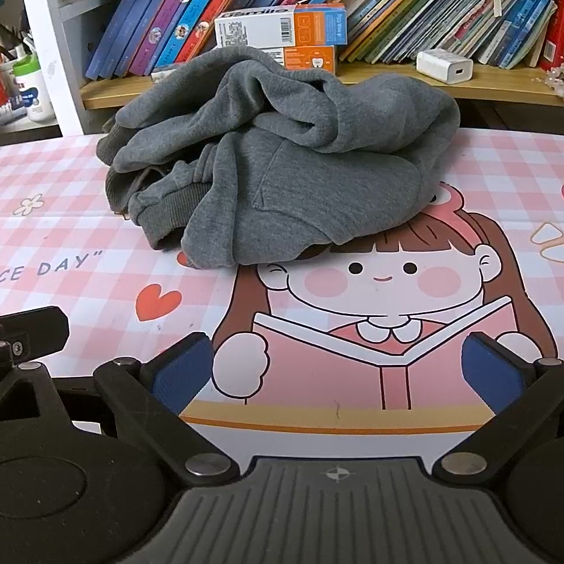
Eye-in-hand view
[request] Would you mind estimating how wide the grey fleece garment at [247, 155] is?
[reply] about 12.1 centimetres
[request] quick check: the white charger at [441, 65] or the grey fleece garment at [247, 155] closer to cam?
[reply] the grey fleece garment
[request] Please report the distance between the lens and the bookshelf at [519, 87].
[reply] about 44.5 centimetres
